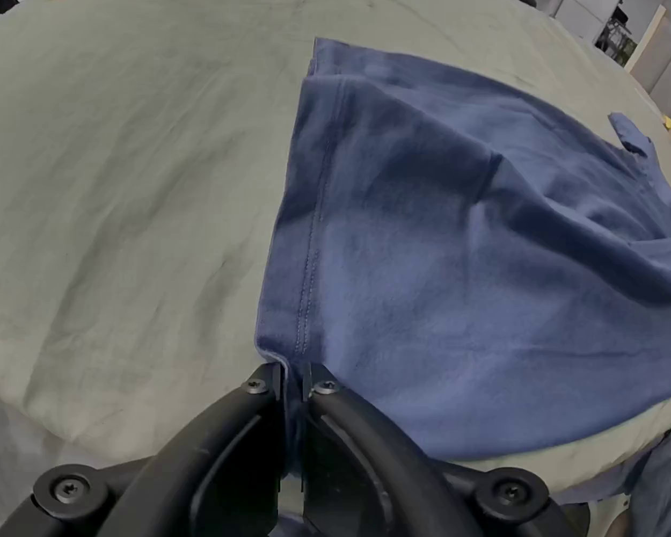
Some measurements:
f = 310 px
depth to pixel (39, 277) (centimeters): 10
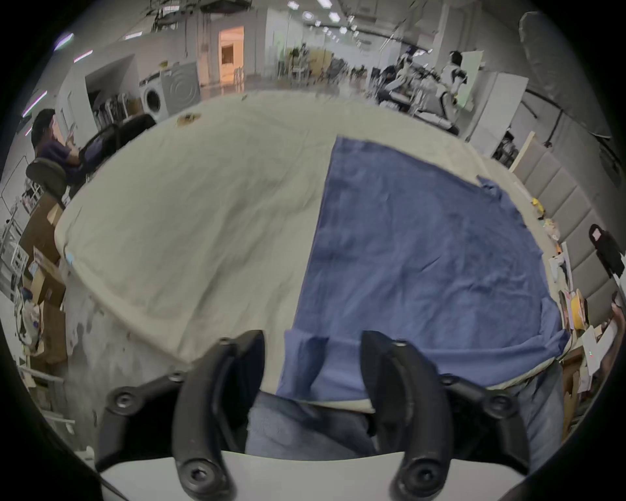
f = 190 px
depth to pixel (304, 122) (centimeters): 40
